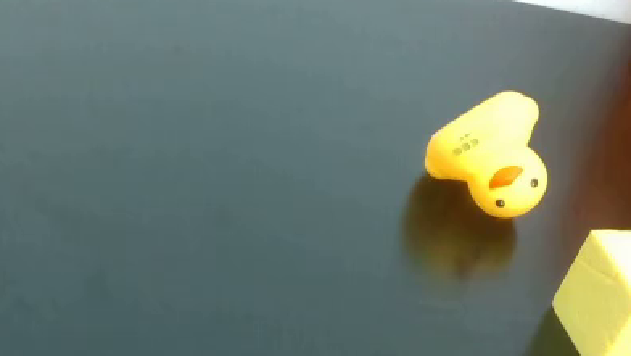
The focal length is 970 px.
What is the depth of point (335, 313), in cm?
34.2
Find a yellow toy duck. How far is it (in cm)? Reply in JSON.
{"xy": [478, 150], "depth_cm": 39.3}
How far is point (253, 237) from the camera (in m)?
0.37
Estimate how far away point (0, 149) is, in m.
0.38
